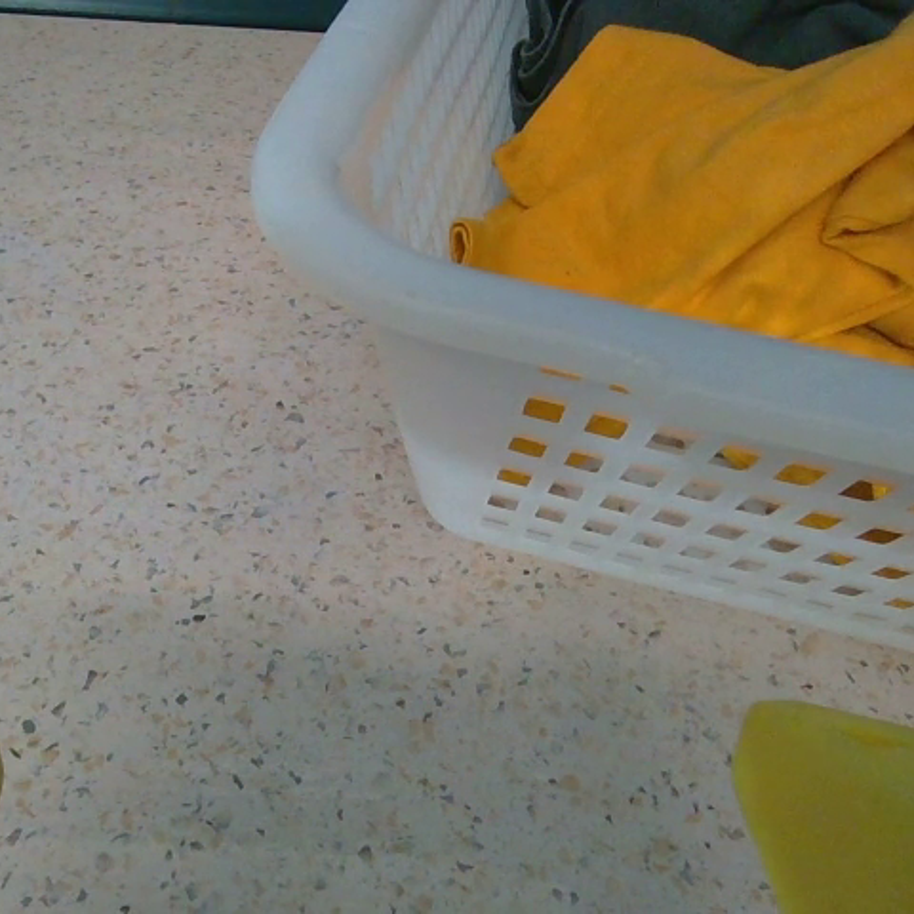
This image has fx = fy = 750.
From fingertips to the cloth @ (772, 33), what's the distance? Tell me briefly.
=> About 10.4 inches.
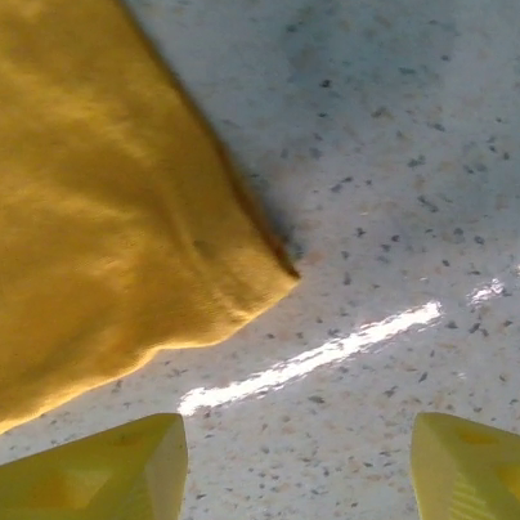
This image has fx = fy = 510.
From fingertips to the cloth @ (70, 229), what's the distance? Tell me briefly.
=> About 3.2 inches.
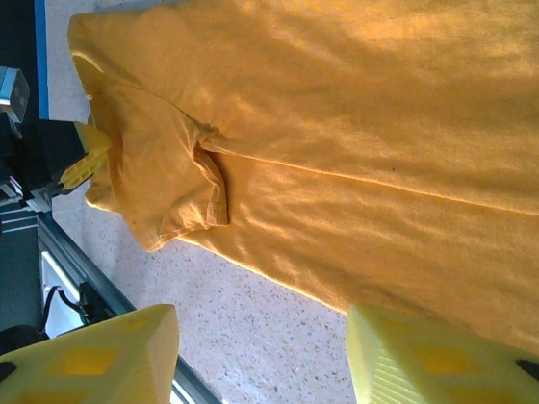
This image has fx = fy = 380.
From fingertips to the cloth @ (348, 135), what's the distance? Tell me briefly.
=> About 5.8 inches.
